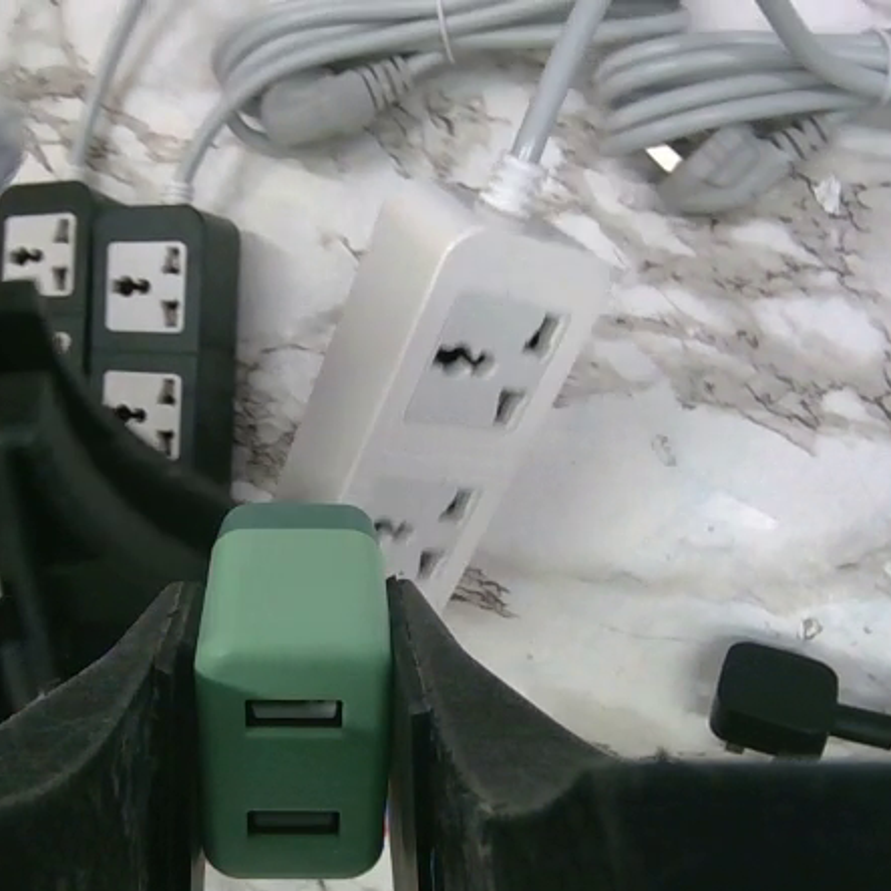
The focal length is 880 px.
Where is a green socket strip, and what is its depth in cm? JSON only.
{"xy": [292, 644], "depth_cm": 11.4}
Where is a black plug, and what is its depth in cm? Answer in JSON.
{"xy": [779, 688], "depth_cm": 28.0}
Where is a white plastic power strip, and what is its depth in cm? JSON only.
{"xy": [477, 302], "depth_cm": 19.3}
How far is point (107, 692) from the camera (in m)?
0.094
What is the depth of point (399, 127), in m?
0.347
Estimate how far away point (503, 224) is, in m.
0.189
